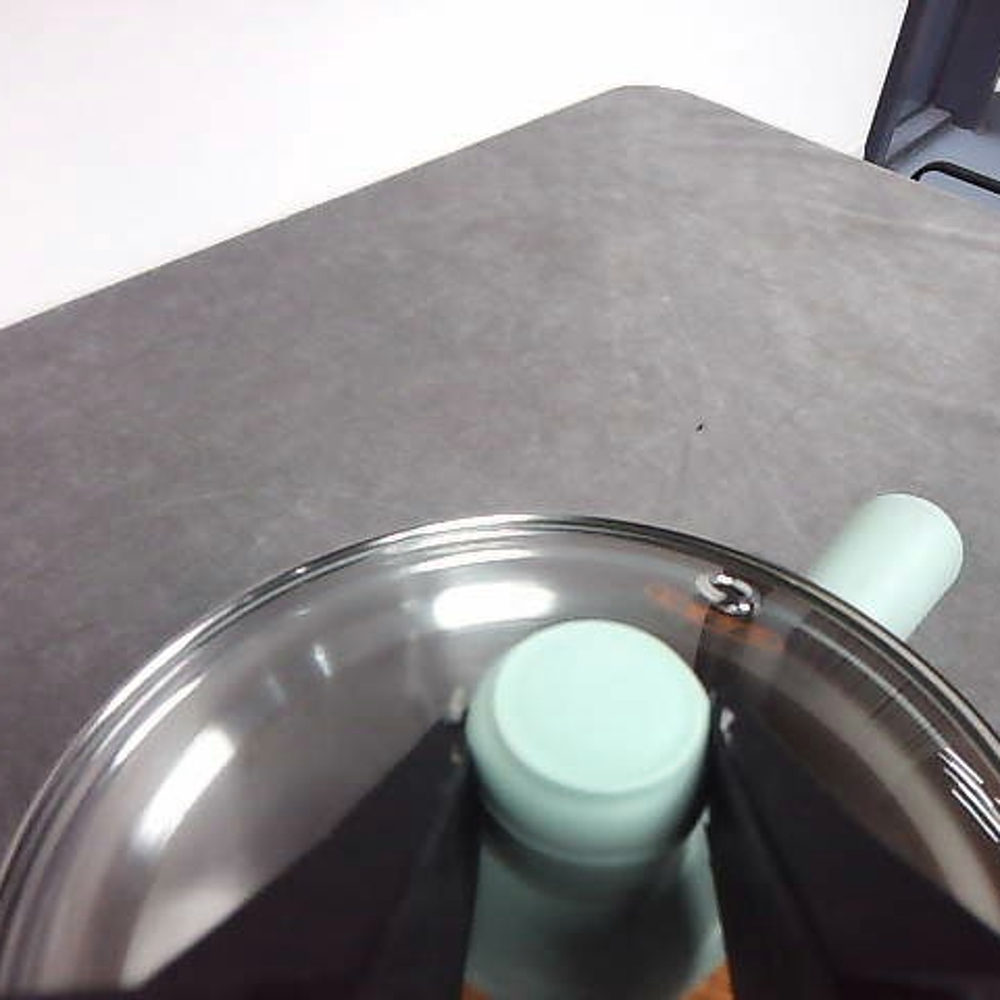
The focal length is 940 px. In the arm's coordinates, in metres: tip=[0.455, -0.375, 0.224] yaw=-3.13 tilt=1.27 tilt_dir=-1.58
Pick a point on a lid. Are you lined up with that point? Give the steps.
Lid: at (273, 713)
Spot straight below the gripper: (600, 728)
Offset right in the picture ≈ -0.056 m
Offset up in the picture ≈ 0.032 m
Picture right, in the arm's axes = (cos(yaw), sin(yaw)) = (cos(-3.13), sin(-3.13)) = (-1.000, -0.012)
Picture up, in the arm's axes = (-sin(yaw), cos(yaw)) = (0.012, -1.000)
Move = offset right × picture right + offset up × picture up = -0.056 × (-1.000, -0.012) + 0.032 × (0.012, -1.000) = (0.056, -0.031) m
Goal = tip + move = (0.455, -0.375) + (0.056, -0.031) = (0.511, -0.406) m
Length of the move = √(0.056² + (-0.031)²) = 0.064 m
Lined up (within 0.02 m)? 0.064 ≥ 0.02, so no
